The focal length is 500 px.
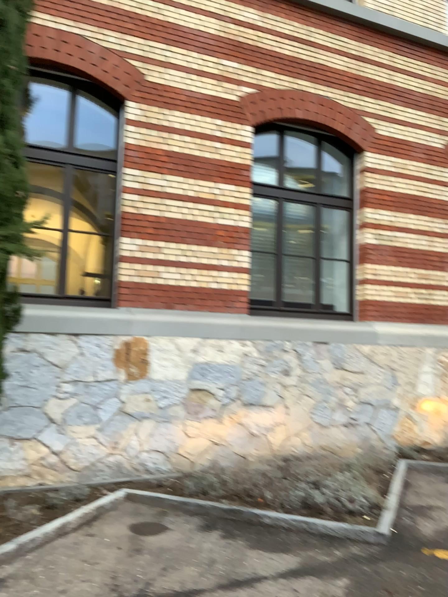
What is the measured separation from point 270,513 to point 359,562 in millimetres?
884

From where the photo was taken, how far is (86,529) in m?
3.87

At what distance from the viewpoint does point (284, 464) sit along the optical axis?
4711 millimetres

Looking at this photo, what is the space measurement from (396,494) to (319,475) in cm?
67

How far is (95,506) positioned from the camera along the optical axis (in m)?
4.24

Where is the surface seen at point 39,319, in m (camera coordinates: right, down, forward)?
(-1.83, 0.27, 4.97)

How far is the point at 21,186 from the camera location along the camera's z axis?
366 cm

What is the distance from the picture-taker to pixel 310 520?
12.8ft

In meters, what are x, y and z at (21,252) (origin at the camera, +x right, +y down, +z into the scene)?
(-1.45, -0.29, 3.58)

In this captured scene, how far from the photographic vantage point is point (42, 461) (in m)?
4.79

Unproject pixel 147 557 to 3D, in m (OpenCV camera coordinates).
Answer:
(-0.51, 1.78, 3.35)

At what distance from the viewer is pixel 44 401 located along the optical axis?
4902mm

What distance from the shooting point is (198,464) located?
15.8 feet

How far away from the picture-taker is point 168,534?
3791 mm
